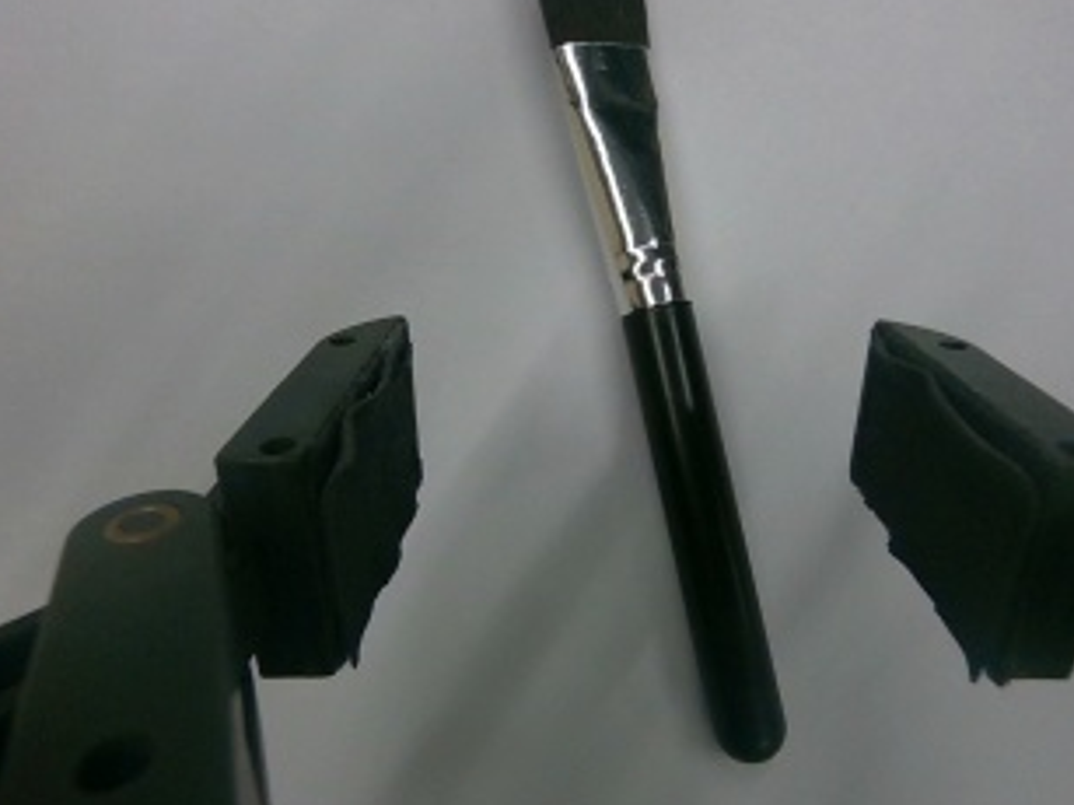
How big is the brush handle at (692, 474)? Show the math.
Actual size ≈ 7.5 cm
Edge pixels: (655, 309), (756, 760)
Size in the image = sqrt((756 - 655)^2 + (760 - 309)^2) = 462 px
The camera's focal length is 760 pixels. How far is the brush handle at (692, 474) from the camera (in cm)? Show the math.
Depth = focal length * actual size / size in the image = 760 * 7.5 / 462 = 12.3 cm
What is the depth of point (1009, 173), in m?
0.138
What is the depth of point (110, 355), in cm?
12.6
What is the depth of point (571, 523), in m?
0.129
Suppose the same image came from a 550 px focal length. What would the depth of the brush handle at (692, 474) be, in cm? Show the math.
Depth = focal length * actual size / size in the image = 550 * 7.5 / 462 = 8.9 cm
